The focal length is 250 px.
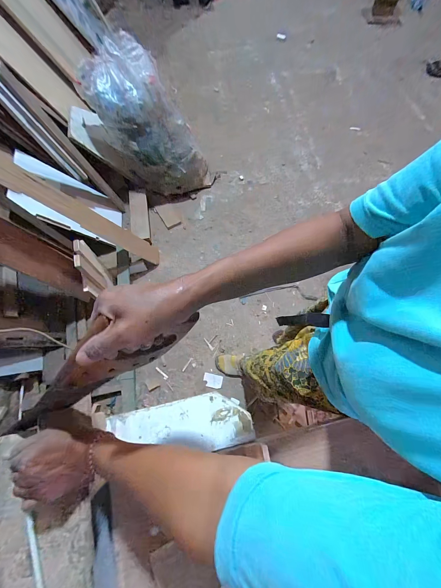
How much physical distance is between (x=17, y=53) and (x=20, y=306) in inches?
45.77

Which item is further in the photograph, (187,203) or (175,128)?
(187,203)

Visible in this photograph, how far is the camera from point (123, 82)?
3.503ft

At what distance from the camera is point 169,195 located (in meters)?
1.481

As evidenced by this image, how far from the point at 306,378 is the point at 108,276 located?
110.9 centimetres

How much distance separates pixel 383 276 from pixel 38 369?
132.9 centimetres

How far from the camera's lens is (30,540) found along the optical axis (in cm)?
30.9

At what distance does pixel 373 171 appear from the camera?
5.382 ft

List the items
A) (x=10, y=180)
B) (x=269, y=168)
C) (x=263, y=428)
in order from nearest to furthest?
(x=10, y=180)
(x=263, y=428)
(x=269, y=168)

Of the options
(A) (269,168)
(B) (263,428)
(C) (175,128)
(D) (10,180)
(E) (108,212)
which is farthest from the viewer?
(A) (269,168)

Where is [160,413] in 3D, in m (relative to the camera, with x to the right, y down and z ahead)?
(-0.103, 0.206, 0.422)

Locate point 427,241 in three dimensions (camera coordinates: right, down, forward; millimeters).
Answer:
(167, -42, 198)

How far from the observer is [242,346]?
123.1 cm

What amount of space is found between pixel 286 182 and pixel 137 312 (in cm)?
161.5

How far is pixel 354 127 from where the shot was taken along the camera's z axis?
1699 millimetres

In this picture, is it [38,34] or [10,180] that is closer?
[10,180]

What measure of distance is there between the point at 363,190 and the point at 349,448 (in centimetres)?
168.7

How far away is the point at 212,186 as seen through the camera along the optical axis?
1.539 metres

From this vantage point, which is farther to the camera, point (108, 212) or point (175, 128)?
point (108, 212)

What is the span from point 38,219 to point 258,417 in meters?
1.290

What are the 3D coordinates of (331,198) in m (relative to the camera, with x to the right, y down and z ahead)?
(0.686, -0.590, 1.509)

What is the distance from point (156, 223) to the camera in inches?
56.49

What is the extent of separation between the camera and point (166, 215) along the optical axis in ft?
4.770
